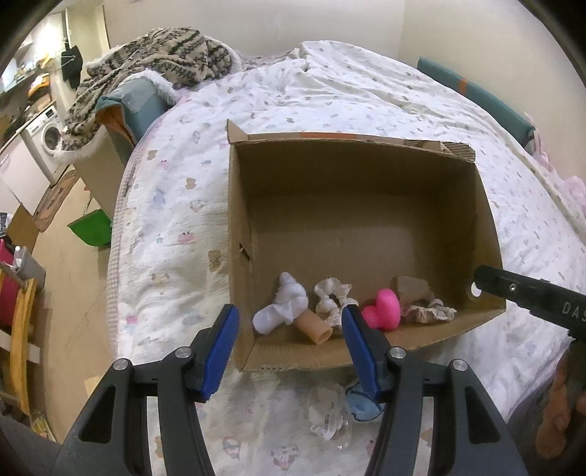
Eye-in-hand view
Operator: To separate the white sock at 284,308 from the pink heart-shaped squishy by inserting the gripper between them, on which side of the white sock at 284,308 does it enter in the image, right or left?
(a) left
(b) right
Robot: (b) right
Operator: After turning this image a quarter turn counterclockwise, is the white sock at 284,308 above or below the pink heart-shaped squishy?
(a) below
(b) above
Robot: (a) below
